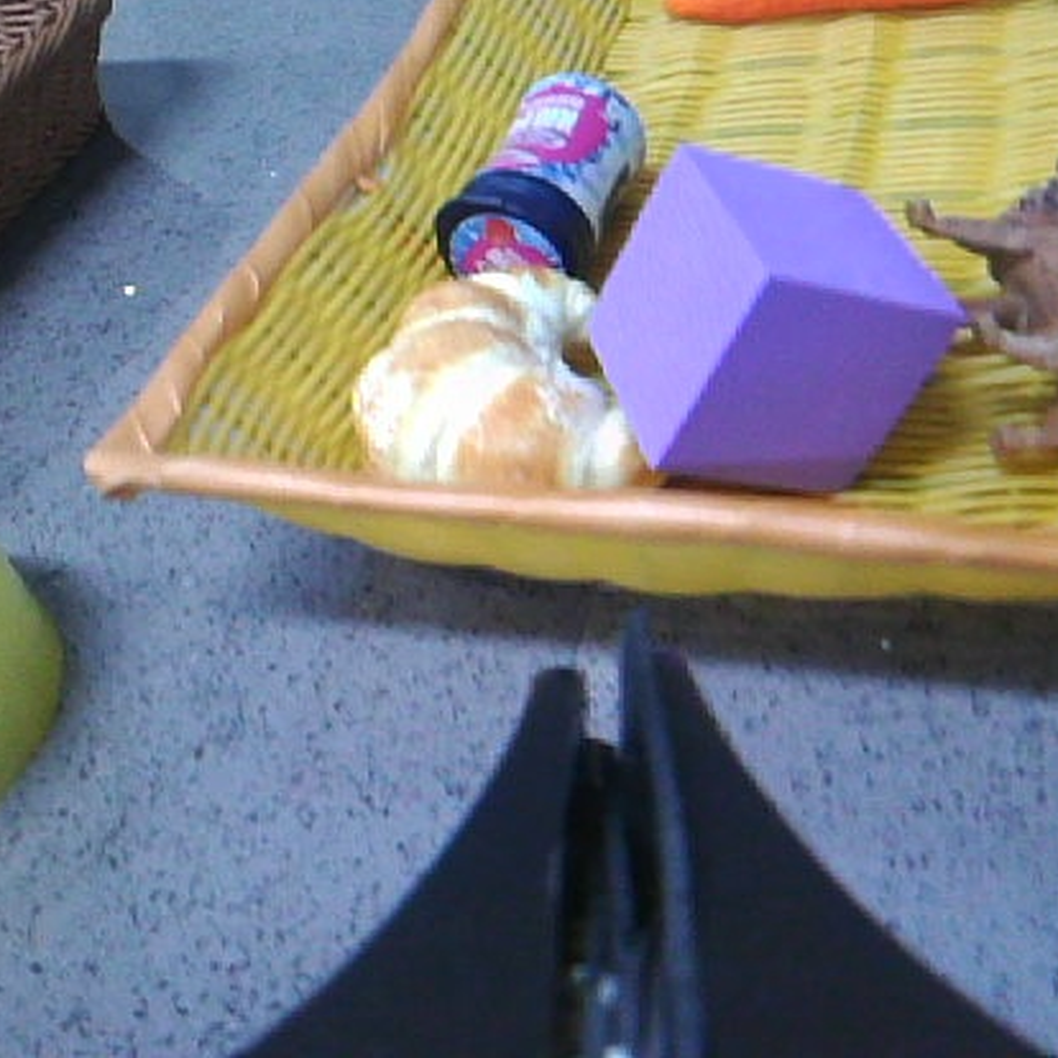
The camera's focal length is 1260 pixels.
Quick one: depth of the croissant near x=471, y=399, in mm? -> 310 millimetres
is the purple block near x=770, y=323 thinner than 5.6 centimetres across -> nope
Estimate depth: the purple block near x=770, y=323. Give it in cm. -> 27.9 centimetres
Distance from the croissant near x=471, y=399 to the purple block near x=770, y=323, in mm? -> 78 millimetres
